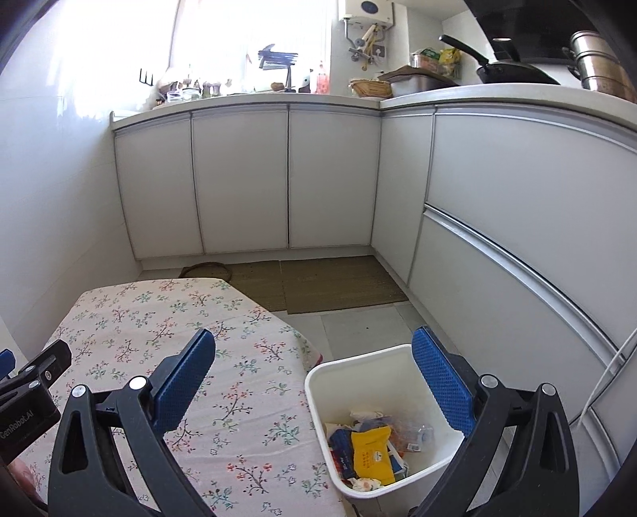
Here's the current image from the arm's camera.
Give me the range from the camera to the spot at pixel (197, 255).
1.081 m

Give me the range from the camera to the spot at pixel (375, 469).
0.323 m

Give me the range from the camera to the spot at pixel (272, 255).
1.172 m

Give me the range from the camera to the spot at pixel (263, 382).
0.332 m

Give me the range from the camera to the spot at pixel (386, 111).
0.860 m

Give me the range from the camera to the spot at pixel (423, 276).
0.763 m

